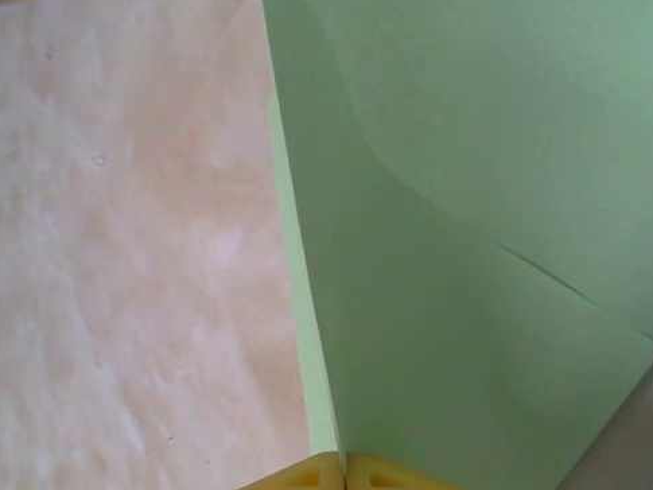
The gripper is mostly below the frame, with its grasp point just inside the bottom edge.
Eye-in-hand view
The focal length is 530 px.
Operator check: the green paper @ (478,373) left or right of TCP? right
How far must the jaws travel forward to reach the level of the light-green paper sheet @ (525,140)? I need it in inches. 1.0 in
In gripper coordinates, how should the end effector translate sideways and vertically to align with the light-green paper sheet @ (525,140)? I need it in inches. 1.3 in to the right and 2.1 in up
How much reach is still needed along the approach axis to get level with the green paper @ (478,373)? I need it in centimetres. 1.1 cm
